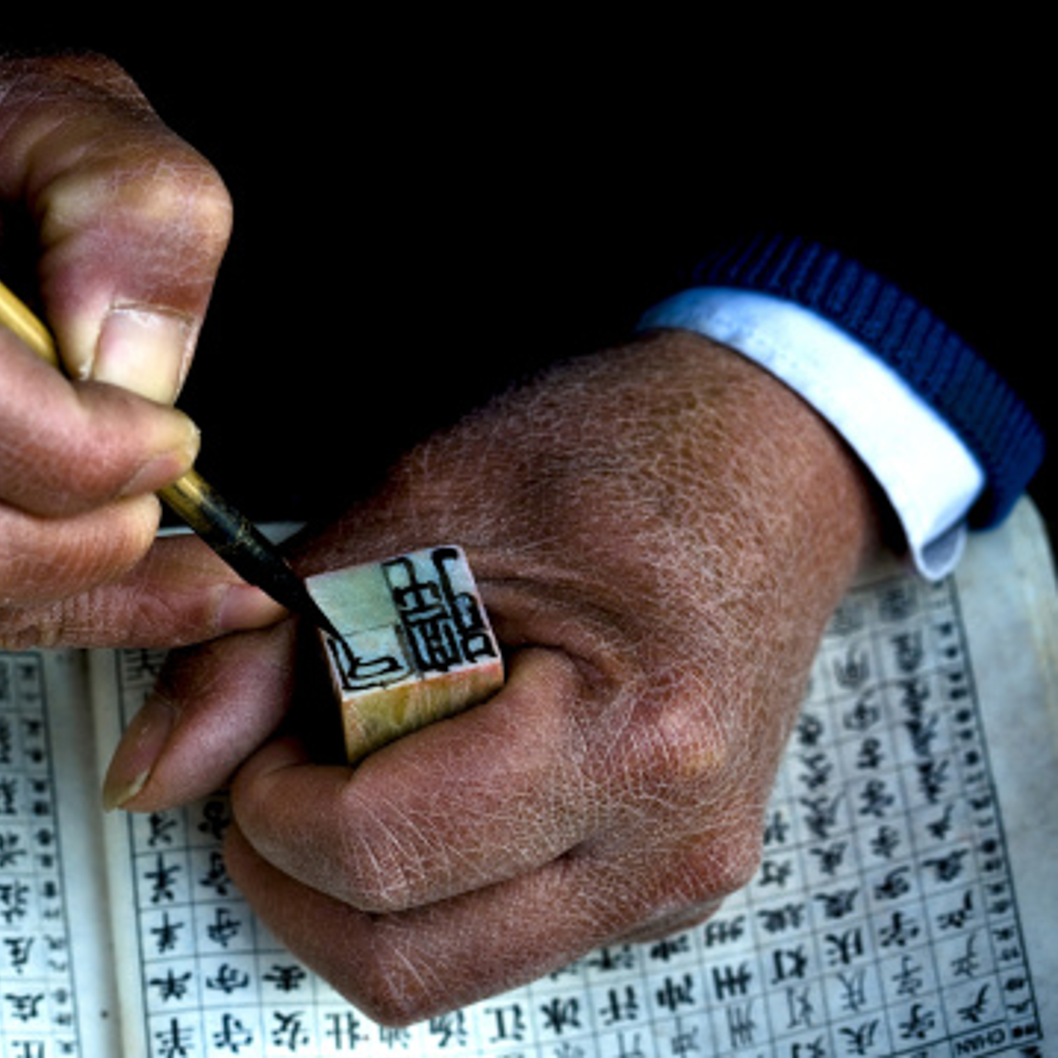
How far away does the shirt cuff at pixel 850,408 sit from the point where this was shot, in m? Number only.
0.39

From the camera, how far is the sleeve at pixel 873,381, in m? Number only.
0.39

